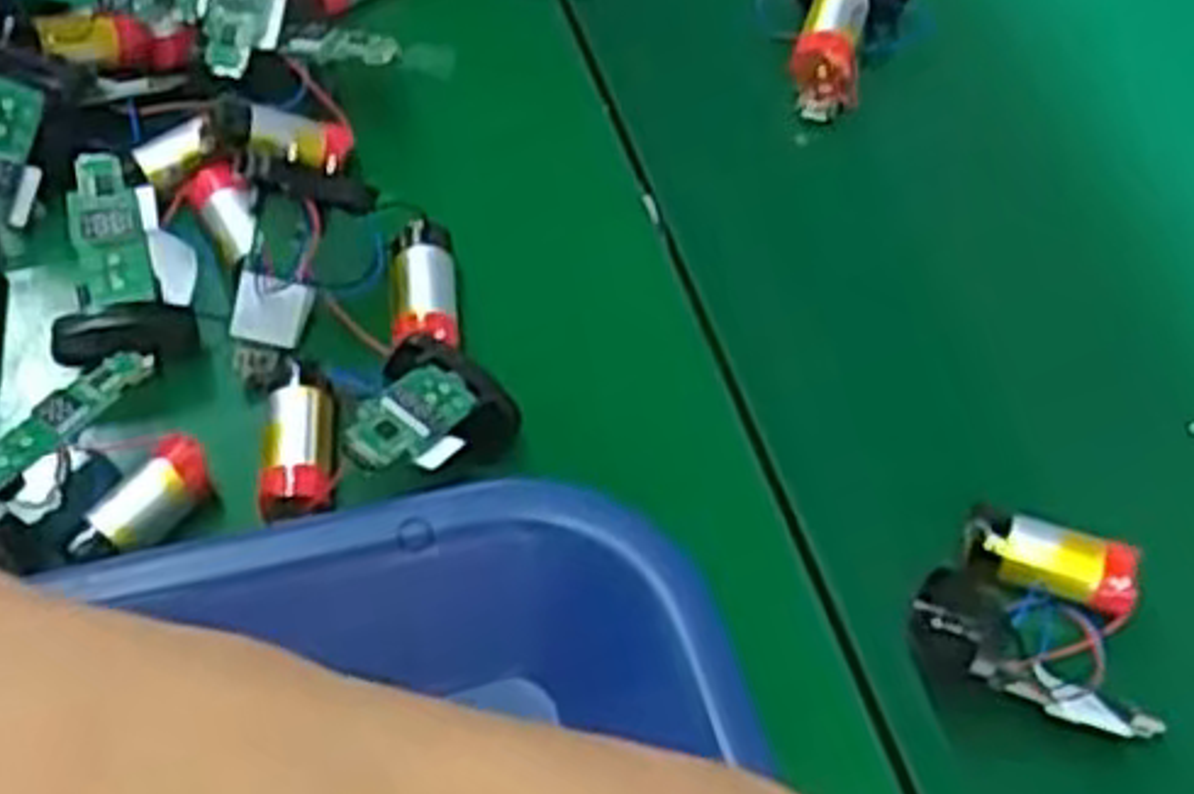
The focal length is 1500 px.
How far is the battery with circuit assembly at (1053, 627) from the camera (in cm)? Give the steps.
Opposite edges: (911, 606), (1137, 606)
True span ≈ 4.8 cm
Apparent span = 1137 − 911 = 226 px
Depth = focal length × true span / apparent span = 1500 × 4.8 / 226 = 31.9 cm
